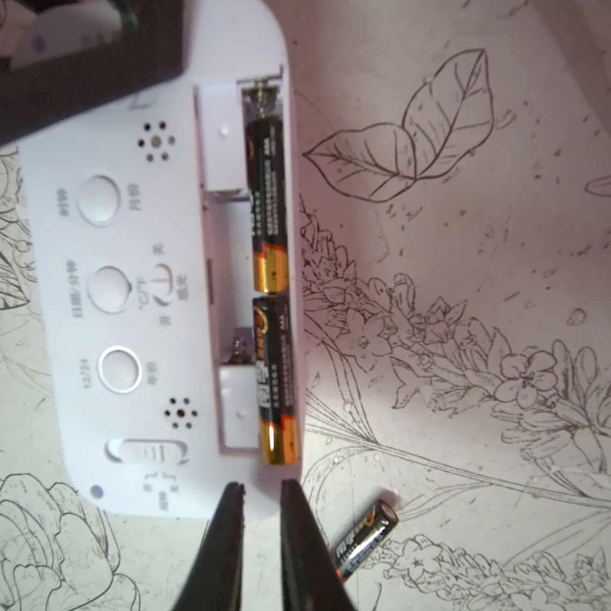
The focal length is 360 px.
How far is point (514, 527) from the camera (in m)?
0.147
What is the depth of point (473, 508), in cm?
14.7
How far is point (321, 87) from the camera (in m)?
0.129
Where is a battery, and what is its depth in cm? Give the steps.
Location: (275, 360)
Edge pixels: (270, 296), (280, 464)
Size in the image = sqrt((280 - 270)^2 + (464 - 296)^2) = 168 px
Actual size ≈ 4.6 cm
Distance = focal length * actual size / size in the image = 360 * 4.6 / 168 = 9.9 cm
